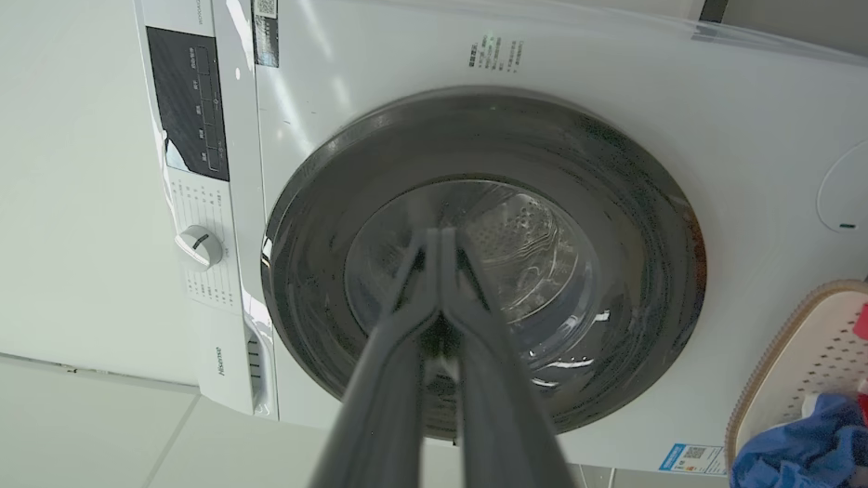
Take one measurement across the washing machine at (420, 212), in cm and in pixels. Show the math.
Real size ~ 82.1 cm
Endpoints: (163, 177), (866, 273)
Size in pixels = sqrt((866 - 163)**2 + (273 - 177)**2) = 710 px
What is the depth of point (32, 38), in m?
1.034
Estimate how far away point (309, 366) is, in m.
0.586
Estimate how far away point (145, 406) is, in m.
1.497
